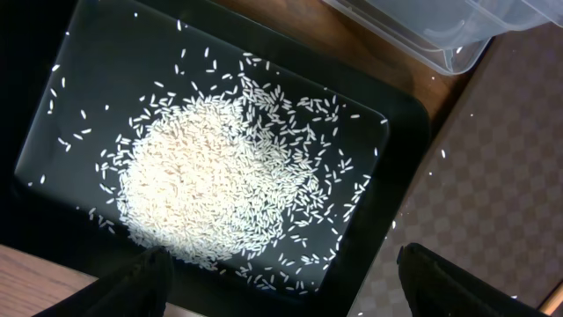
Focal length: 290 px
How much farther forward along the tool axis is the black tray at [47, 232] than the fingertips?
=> ~8.4cm.
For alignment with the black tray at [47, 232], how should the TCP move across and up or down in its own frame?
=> 16.5cm left and 6.1cm down.
